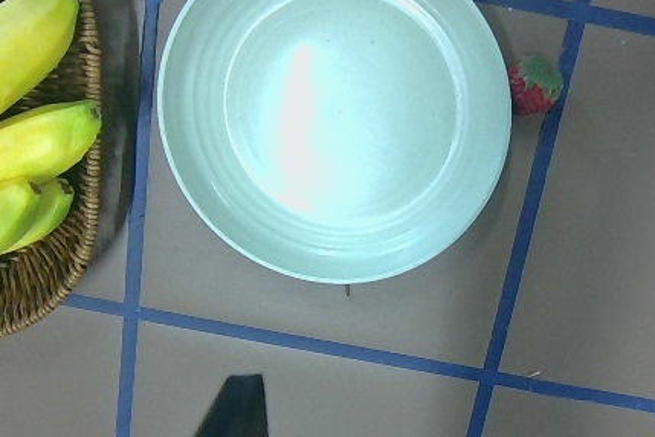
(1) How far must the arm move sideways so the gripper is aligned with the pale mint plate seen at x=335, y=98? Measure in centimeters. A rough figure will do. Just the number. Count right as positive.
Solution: -7
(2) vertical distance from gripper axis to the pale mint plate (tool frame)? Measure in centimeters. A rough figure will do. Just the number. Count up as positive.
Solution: +5
